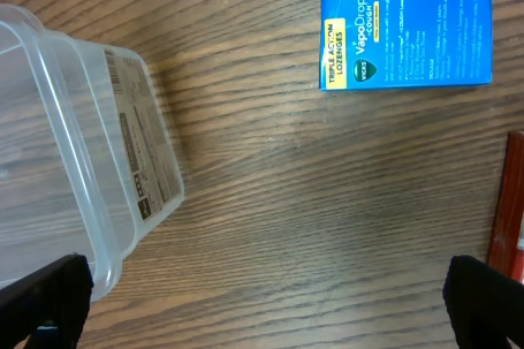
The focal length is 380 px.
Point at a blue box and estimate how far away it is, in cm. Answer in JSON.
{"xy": [408, 32], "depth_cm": 17.7}
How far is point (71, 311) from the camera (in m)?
0.088
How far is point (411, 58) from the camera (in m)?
0.179
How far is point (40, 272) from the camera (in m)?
0.080
